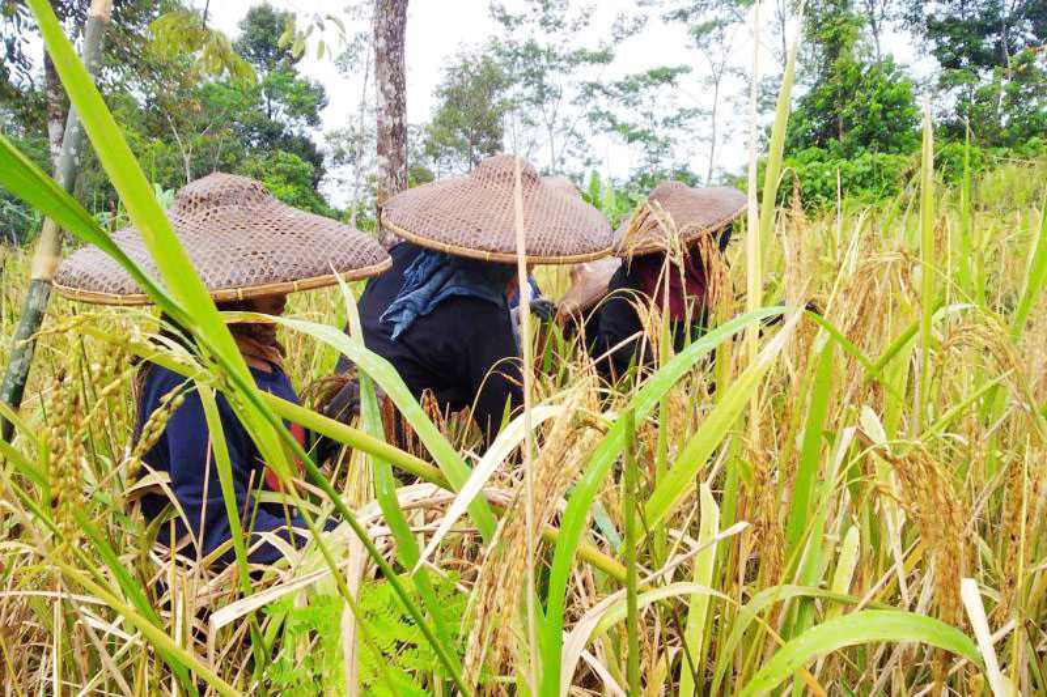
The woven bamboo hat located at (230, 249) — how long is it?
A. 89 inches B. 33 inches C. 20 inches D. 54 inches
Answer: C
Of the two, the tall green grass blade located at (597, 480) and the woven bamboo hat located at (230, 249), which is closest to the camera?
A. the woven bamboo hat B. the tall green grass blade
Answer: B
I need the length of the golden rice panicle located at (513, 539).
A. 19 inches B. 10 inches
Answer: B
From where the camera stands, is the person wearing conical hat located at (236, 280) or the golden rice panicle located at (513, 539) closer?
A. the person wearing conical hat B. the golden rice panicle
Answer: B
